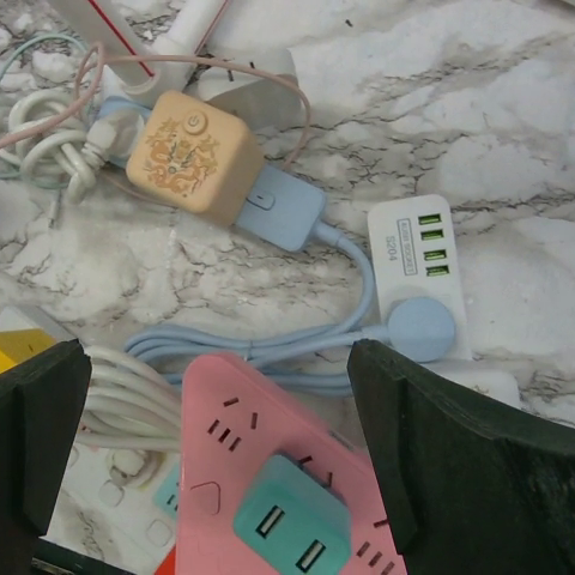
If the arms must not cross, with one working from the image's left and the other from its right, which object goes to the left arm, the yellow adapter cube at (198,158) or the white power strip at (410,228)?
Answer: the yellow adapter cube
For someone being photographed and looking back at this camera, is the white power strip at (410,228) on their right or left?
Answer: left
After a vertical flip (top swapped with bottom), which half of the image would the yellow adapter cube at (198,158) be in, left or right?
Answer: left
